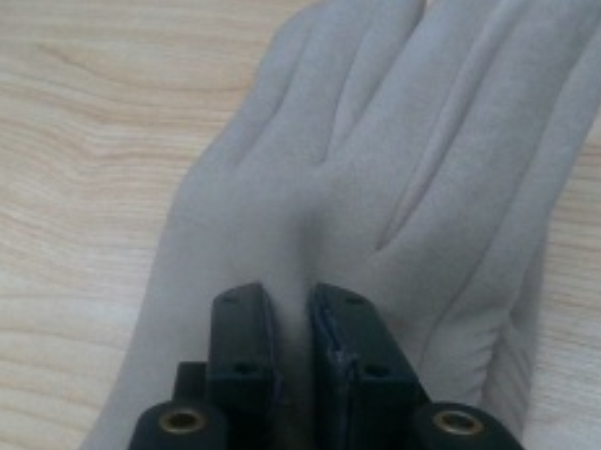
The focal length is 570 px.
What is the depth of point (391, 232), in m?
0.099
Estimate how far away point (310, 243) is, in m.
0.102
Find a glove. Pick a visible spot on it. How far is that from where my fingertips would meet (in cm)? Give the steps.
Where the fingertips would meet: pixel (275, 342), depth ≈ 11.2 cm
Glove: pixel (375, 183), depth ≈ 10.0 cm
Forward = object depth − fingertip depth = 10.0 − 11.2 = -1.2 cm
Right of the fingertips ≈ 1.7 cm
Down from the fingertips ≈ -2.9 cm
Distance = √(forward² + right² + down²) = √((-1.2)² + 1.7² + (-2.9)²) = 3.6 cm
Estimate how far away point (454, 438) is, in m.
0.066
